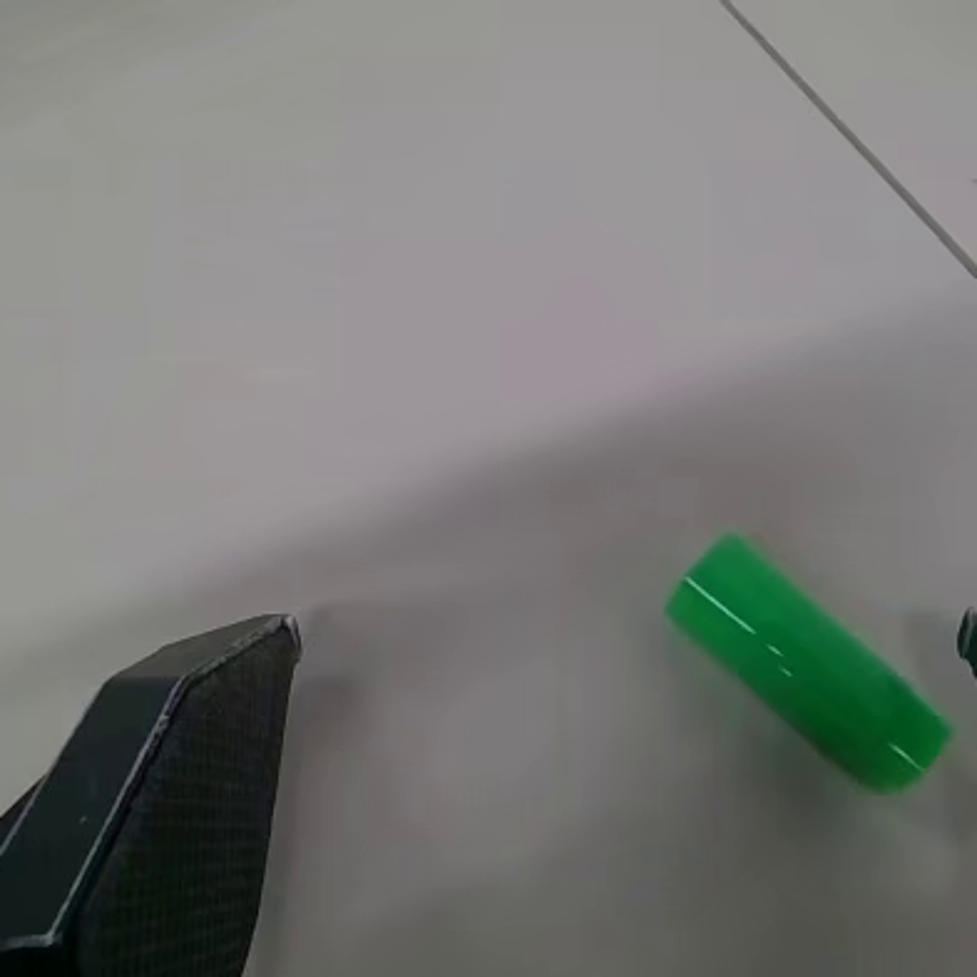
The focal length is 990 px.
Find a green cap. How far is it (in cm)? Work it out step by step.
Position in the image: (829, 684)
Edges: (693, 566), (923, 769)
Size in pixels = √((923 - 693)² + (769 - 566)²) = 307 px
Actual size ≈ 3.4 cm
Depth = focal length × actual size / size in pixels = 990 × 3.4 / 307 = 11.0 cm
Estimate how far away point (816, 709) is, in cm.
11.0
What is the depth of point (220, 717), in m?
0.079
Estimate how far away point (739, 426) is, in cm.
13.4
